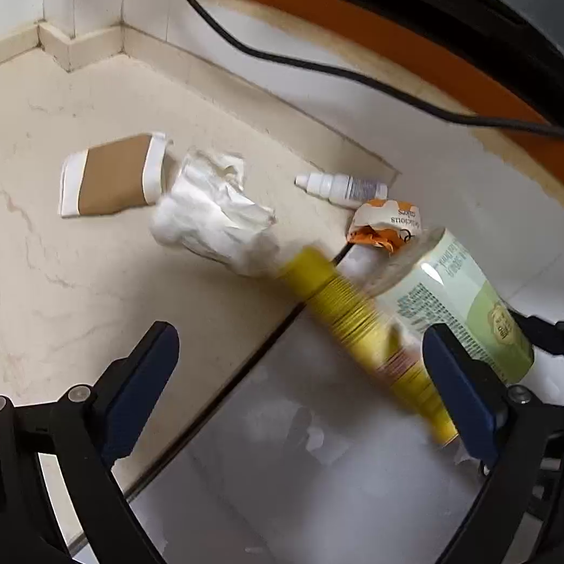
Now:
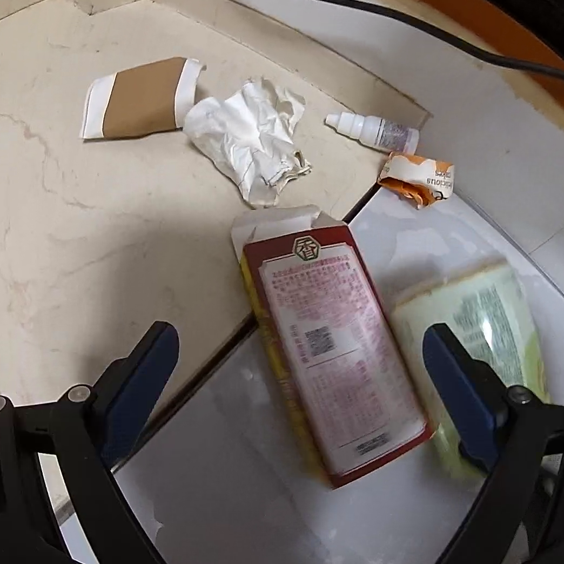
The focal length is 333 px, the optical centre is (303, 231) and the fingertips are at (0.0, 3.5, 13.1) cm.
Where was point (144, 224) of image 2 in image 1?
[121, 303]
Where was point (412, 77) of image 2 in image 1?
[379, 136]
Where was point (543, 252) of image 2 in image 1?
[520, 296]
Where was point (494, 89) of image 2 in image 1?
[462, 145]
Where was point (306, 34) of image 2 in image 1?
[274, 94]
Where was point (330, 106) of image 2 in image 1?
[299, 167]
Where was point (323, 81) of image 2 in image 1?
[292, 141]
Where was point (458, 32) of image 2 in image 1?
[423, 90]
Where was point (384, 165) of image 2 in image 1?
[352, 219]
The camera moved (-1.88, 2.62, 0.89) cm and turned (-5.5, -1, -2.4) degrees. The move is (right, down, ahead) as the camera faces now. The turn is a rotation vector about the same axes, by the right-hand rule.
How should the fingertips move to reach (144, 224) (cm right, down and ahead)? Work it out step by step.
Same point in image 1: (121, 303)
Lens distortion: too large to triangulate
Estimated depth ≈ 17.6 cm
Right of the camera ≈ -9.1 cm
Down from the camera ≈ -0.4 cm
Offset = (right, down, depth) - fingertips = (-9.1, -0.4, 17.6) - (0.0, 3.5, 13.1) = (-9.1, -3.9, 4.5) cm
Between the fingers? no
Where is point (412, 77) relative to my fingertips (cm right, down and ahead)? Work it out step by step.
Same point in image 1: (379, 136)
Lens distortion: too large to triangulate
Estimated depth ≈ 24.2 cm
Right of the camera ≈ 9.0 cm
Down from the camera ≈ -12.6 cm
Offset = (right, down, depth) - fingertips = (9.0, -12.6, 24.2) - (0.0, 3.5, 13.1) = (9.0, -16.1, 11.1) cm
Between the fingers? no
